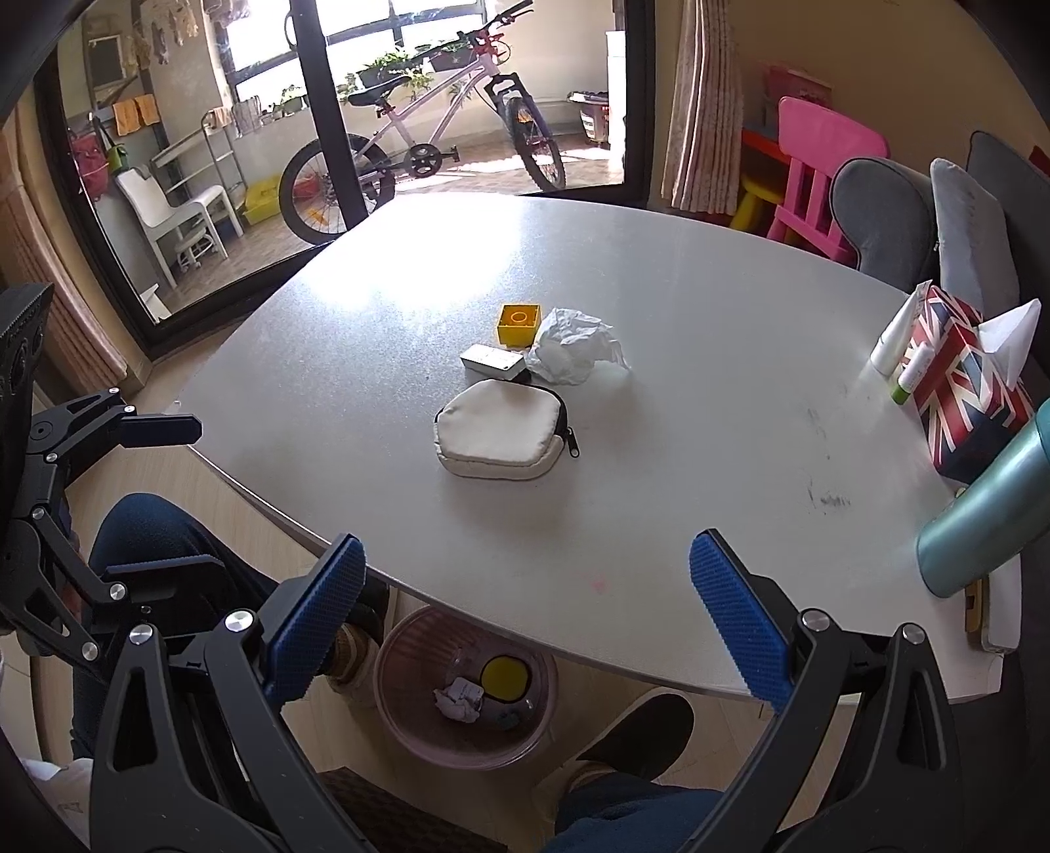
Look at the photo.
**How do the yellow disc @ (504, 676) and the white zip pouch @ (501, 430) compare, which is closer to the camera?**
the white zip pouch

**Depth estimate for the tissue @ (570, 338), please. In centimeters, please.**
28.4 cm

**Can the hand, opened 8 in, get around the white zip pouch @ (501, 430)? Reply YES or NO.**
YES

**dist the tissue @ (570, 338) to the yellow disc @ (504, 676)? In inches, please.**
20.0 in

